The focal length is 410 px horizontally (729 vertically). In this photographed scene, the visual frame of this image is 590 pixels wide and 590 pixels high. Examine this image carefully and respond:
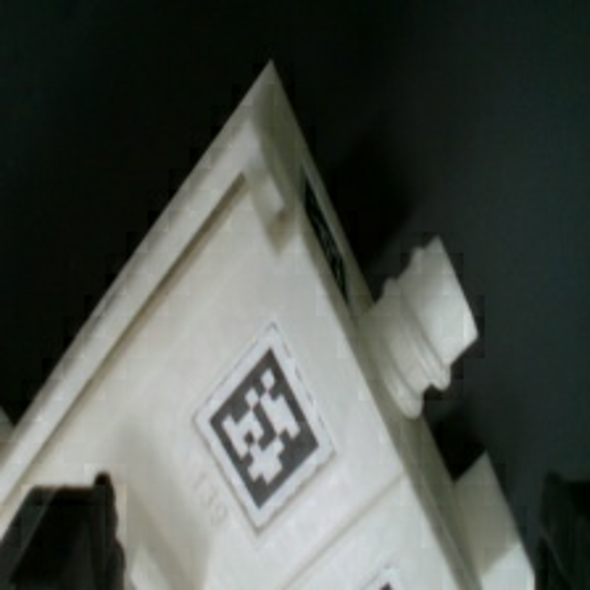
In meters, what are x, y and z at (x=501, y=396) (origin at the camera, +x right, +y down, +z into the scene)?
(0.080, 0.024, 0.165)

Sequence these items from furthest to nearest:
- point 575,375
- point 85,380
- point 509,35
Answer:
point 575,375, point 509,35, point 85,380

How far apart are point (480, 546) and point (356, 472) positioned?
0.07 meters

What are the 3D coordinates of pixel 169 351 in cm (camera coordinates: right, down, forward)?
(-3.1, 0.8, 10.0)

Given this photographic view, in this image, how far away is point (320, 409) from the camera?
10.2cm

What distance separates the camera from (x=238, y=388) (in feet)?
0.34

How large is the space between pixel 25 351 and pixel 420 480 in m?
0.15

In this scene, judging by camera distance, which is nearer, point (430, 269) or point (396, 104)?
point (430, 269)

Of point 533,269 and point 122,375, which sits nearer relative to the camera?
point 122,375

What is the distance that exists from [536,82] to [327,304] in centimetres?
9.3

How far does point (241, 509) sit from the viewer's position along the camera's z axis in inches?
4.37

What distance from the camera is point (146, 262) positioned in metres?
0.10

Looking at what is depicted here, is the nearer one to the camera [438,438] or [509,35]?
[509,35]

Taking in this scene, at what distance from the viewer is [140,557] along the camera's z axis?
11.0 cm

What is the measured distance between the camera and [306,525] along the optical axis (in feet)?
0.36

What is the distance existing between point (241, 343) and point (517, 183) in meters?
0.10

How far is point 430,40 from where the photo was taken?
5.35 inches

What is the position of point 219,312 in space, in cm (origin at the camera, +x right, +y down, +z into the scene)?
(-1.9, 0.3, 9.7)

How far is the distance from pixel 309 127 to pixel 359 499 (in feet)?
0.24

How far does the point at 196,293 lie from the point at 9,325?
0.11m

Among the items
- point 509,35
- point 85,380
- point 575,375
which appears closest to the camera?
point 85,380

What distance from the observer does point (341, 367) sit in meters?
0.10

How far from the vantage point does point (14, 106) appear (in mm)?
144
